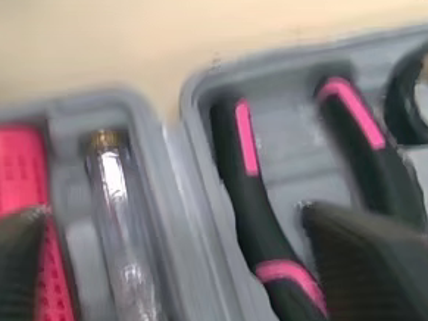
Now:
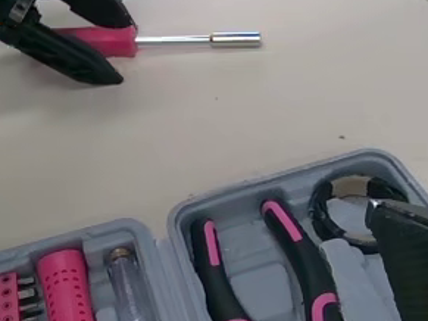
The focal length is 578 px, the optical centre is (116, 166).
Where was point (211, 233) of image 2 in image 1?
[245, 121]
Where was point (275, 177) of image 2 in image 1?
[344, 45]
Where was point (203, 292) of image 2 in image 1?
[233, 215]
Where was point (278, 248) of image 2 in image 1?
[335, 149]
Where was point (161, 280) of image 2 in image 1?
[169, 191]
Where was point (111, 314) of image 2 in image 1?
[88, 234]
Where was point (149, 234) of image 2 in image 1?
[151, 116]
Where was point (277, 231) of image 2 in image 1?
[342, 129]
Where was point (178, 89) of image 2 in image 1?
out of view
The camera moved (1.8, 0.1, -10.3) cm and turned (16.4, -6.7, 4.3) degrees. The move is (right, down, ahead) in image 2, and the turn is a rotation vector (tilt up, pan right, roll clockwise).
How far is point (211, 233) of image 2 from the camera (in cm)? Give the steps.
In image 1: (245, 121)
Lens distortion: small
With the camera's turn undone = (245, 121) rotated by (-16.4, 6.7, -4.3) degrees = (324, 277)
Parallax in x = 324 - 211 = 113 px
Pixels from centre = 324 - 116 = 208 px
Depth = (focal length * move right - pixels from centre * move ahead) / parallax = (578 * 1.8 - 208 * (-10.3)) / 113 = (1040.4 - (-2142.4)) / 113 = 3182.8 / 113 = 28.2 cm
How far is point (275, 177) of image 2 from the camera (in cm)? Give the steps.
In image 1: (344, 45)
Lens distortion: small
With the camera's turn undone = (344, 45) rotated by (-16.4, 6.7, -4.3) degrees = (416, 191)
Parallax in x = 416 - 275 = 141 px
Pixels from centre = 416 - 116 = 300 px
Depth = (focal length * move right - pixels from centre * move ahead) / parallax = (578 * 1.8 - 300 * (-10.3)) / 141 = (1040.4 - (-3090)) / 141 = 4130.4 / 141 = 29.3 cm
